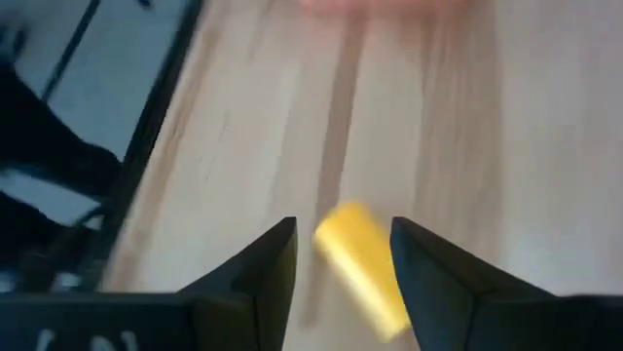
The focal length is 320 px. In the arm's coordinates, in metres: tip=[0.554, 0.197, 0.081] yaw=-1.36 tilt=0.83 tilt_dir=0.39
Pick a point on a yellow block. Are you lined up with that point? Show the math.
Yellow block: pixel (362, 262)
Where the gripper would land if it went straight down: (356, 259)
Offset right in the image ≈ 0.003 m
Offset up in the image ≈ -0.002 m
Image right, in the arm's axes = (cos(yaw), sin(yaw)) = (cos(-1.36), sin(-1.36)) = (0.209, -0.978)
Image up, in the arm's axes = (-sin(yaw), cos(yaw)) = (0.978, 0.209)
Move = offset right × image right + offset up × image up = 0.003 × (0.209, -0.978) + (-0.002) × (0.978, 0.209) = (-0.001, -0.003) m
New position = tip + move = (0.554, 0.197) + (-0.001, -0.003) = (0.553, 0.194) m
Distance to move = √((-0.001)² + (-0.003)²) = 0.003 m
Lined up (within 0.02 m)? 0.003 < 0.02, so yes
